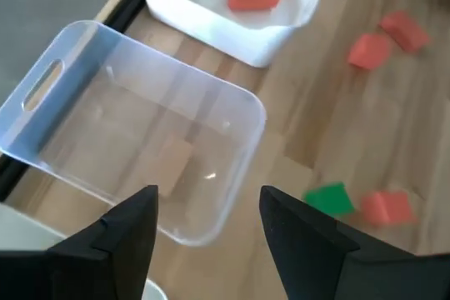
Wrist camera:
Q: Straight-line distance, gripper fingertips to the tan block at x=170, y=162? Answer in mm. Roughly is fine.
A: 171 millimetres
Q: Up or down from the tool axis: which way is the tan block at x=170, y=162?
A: down
